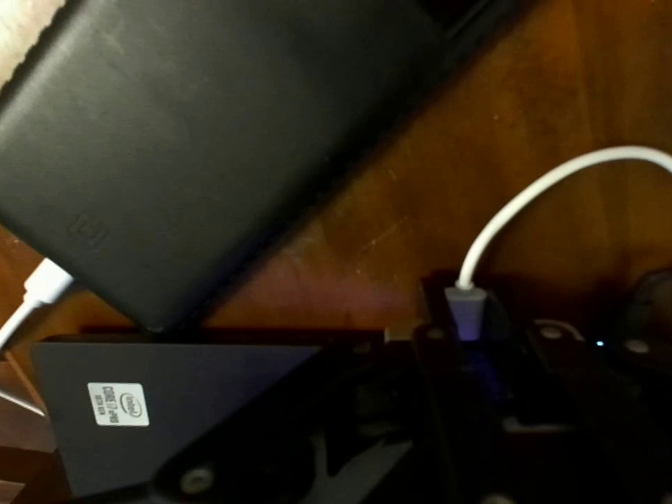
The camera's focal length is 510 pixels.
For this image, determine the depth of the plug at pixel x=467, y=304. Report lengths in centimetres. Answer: Approximately 14.8 centimetres.
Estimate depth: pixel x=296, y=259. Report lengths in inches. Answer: Approximately 6.6 inches.
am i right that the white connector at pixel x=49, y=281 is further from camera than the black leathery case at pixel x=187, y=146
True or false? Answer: True.
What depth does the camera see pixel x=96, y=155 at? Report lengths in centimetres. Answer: Approximately 14.4 centimetres.
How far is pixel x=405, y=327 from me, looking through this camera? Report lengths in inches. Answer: Approximately 6.8 inches.
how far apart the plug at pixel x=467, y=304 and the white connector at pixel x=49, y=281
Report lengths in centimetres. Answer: Approximately 12.9 centimetres.
